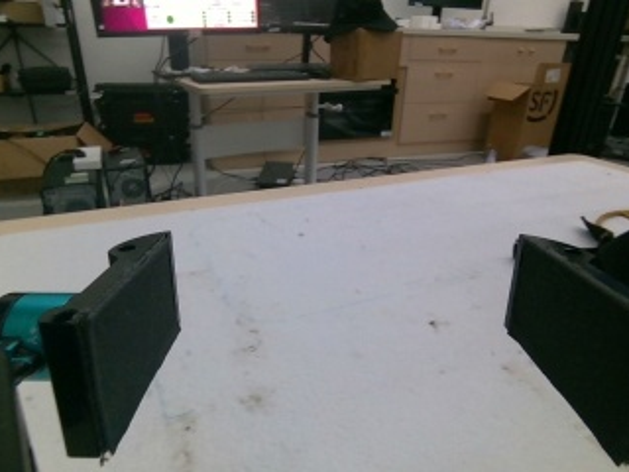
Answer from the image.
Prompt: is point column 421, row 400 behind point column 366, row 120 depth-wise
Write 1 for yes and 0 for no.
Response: 0

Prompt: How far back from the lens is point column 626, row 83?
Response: 140.4 inches

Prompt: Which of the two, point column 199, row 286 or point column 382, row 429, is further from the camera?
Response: point column 199, row 286

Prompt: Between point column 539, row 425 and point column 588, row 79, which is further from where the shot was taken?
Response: point column 588, row 79

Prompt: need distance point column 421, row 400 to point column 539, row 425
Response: 2.2 inches

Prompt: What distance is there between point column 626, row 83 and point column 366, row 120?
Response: 92.1 inches

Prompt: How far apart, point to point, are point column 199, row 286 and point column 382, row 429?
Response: 6.6 inches

